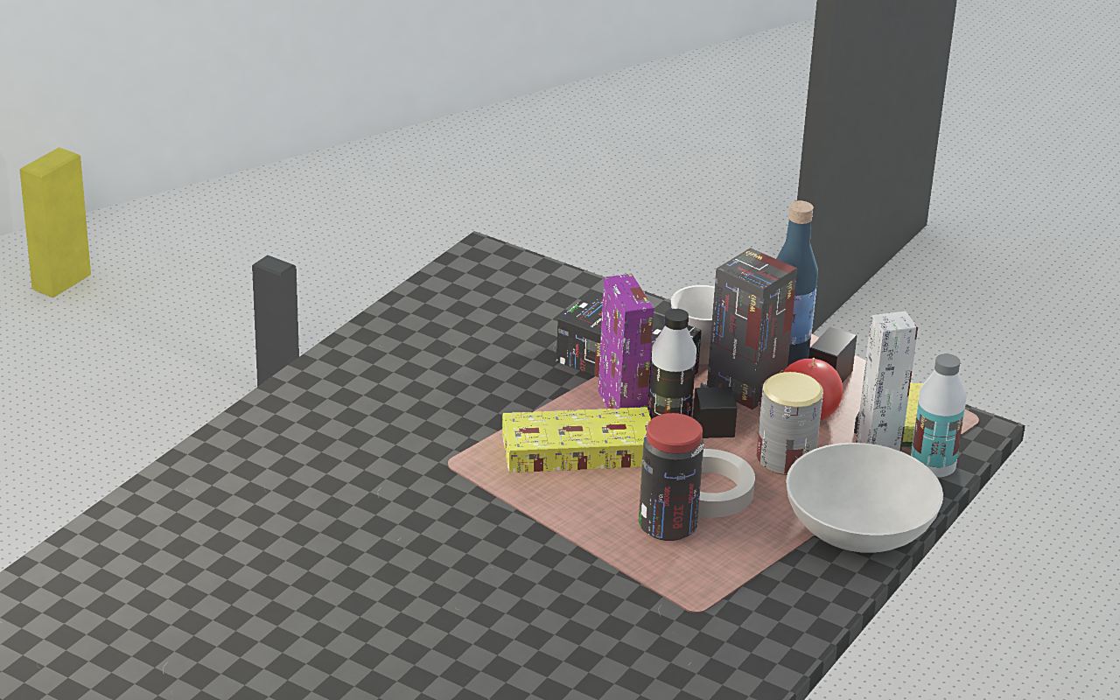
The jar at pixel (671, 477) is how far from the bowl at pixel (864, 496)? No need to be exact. Approximately 0.3 m.
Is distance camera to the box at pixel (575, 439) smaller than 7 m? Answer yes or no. Yes.
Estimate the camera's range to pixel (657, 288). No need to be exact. Approximately 5.0 m.
